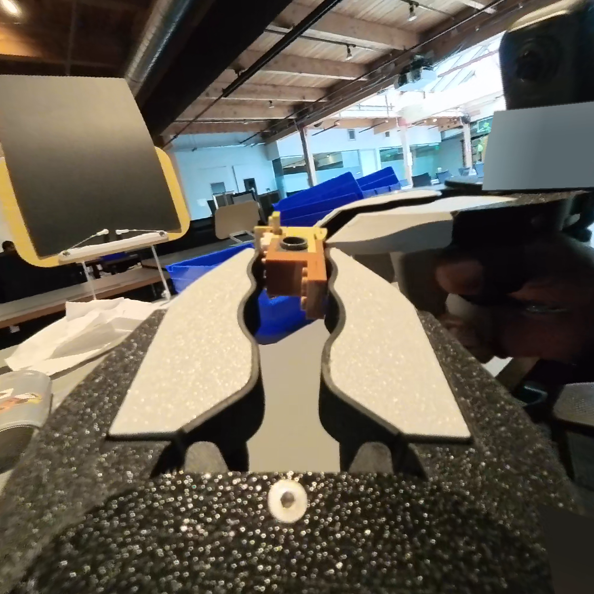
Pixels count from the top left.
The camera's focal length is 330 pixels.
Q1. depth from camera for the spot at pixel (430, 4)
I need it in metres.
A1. 4.560 m

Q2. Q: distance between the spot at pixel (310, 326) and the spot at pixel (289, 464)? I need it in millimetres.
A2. 247 mm

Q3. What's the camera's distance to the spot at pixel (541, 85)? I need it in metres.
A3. 0.167 m

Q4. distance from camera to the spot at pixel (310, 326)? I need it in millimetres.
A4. 465 mm

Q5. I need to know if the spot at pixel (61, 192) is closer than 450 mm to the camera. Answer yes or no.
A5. no

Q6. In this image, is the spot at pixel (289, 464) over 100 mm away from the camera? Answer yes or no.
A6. yes

